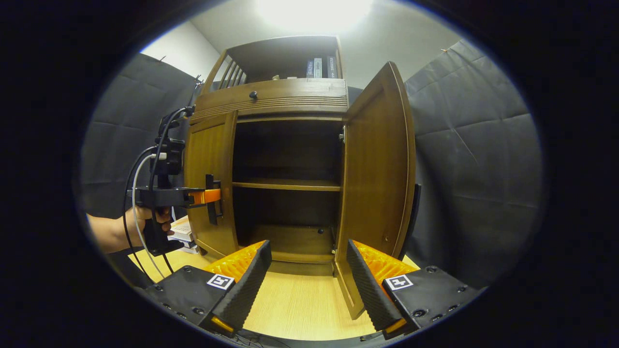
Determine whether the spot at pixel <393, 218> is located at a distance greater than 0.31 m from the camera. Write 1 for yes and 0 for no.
0
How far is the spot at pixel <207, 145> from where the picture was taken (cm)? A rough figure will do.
Roughly 35 cm.
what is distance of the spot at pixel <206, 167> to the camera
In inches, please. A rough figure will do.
Roughly 14 in.
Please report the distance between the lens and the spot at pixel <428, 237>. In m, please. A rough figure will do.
Roughly 0.68 m.
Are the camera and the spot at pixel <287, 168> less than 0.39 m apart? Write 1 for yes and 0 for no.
0
